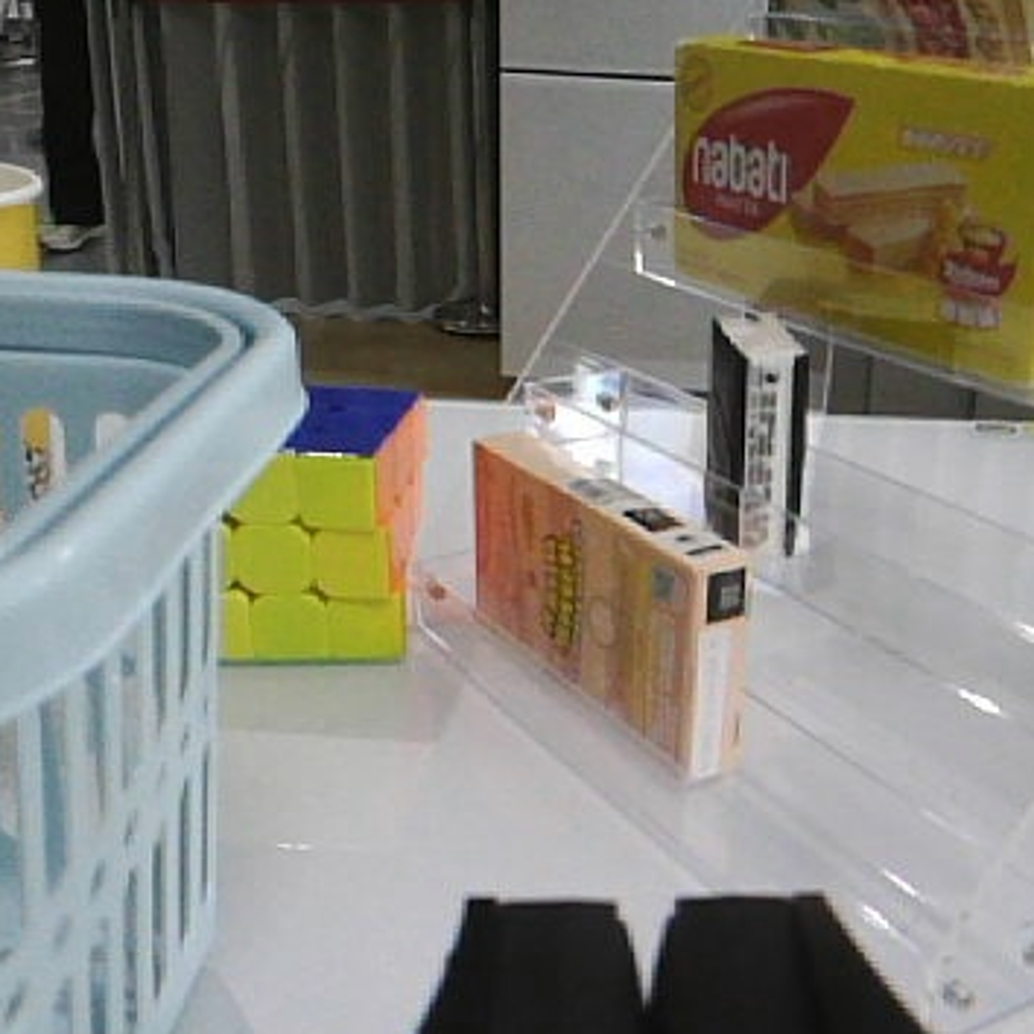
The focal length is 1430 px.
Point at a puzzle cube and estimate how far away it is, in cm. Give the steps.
Location: (325, 524)
Edges: (309, 660), (333, 386)
Apparent span = sqrt((333 - 309)^2 + (660 - 386)^2) = 275 px
Real span ≈ 11.6 cm
Depth = focal length * real span / apparent span = 1430 * 11.6 / 275 = 60.3 cm
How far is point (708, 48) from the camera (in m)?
0.540
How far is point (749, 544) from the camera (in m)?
0.501
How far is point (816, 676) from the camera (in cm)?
58.8
